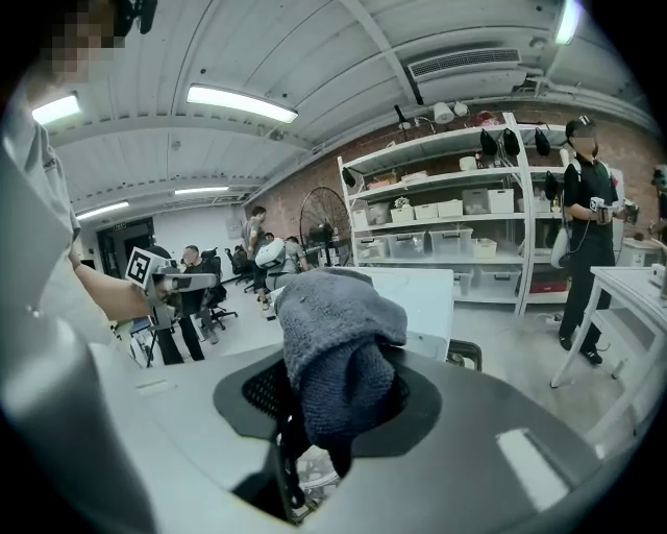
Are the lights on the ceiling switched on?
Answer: Yes, they are on.
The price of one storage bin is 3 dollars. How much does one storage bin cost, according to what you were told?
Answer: 3 dollars
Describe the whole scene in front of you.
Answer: I'm in a bright indoor workspace with a white ceiling and a brick wall, and a bunched-up dark towel is right in front of me. Behind it are white shelves holding storage containers. Several people are standing or sitting around the room.
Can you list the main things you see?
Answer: I see a cloth, shelves with bins, a large fan, tables, office chairs, ceiling lights and several people.
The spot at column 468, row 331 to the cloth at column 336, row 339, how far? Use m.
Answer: 1.86
